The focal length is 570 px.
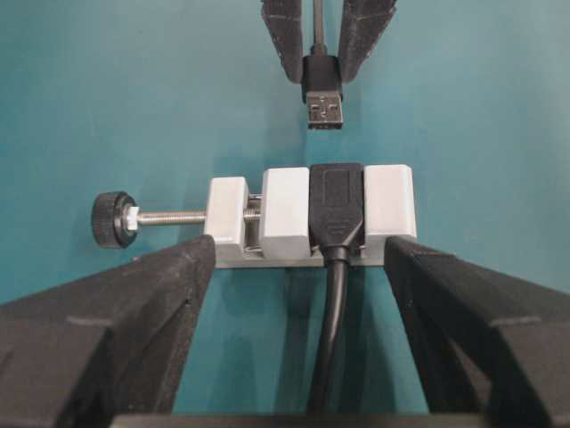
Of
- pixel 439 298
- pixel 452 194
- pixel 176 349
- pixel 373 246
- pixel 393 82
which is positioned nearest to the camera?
pixel 439 298

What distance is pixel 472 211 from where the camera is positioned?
18.4 cm

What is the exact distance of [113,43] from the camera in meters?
0.251

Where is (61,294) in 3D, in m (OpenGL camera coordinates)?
(-0.041, -0.016, -0.108)

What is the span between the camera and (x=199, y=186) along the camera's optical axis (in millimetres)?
204

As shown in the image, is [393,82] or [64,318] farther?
[393,82]

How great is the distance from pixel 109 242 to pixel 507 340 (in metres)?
0.122

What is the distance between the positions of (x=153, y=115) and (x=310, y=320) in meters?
0.106

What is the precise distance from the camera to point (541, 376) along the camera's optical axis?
85 mm

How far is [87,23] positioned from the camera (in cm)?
26.1

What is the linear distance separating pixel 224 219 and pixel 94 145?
0.079m

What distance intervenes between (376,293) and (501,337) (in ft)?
0.285

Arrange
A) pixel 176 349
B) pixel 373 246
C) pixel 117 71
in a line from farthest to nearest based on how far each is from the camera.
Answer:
pixel 117 71 → pixel 373 246 → pixel 176 349

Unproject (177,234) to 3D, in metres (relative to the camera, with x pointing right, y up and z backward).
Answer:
(-0.034, -0.008, -0.194)

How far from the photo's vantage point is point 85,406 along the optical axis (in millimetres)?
90

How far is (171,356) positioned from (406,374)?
0.068 metres

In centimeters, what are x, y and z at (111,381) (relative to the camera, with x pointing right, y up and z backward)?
(-2.9, -3.0, -10.1)

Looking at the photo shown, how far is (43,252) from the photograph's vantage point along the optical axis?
0.198m

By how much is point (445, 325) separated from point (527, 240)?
0.079 metres

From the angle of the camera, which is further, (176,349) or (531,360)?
(176,349)

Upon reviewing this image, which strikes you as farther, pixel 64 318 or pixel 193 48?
pixel 193 48

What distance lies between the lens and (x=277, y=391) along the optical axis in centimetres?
16.3

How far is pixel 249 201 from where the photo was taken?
0.181m
